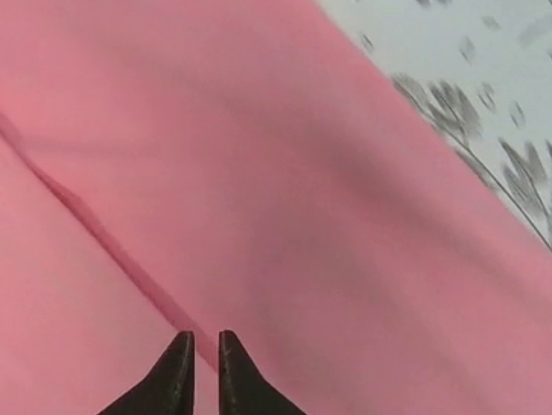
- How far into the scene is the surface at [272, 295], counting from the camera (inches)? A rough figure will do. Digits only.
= 8
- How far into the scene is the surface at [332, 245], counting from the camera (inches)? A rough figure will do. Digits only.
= 8
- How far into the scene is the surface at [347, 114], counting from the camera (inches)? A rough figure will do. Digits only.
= 8
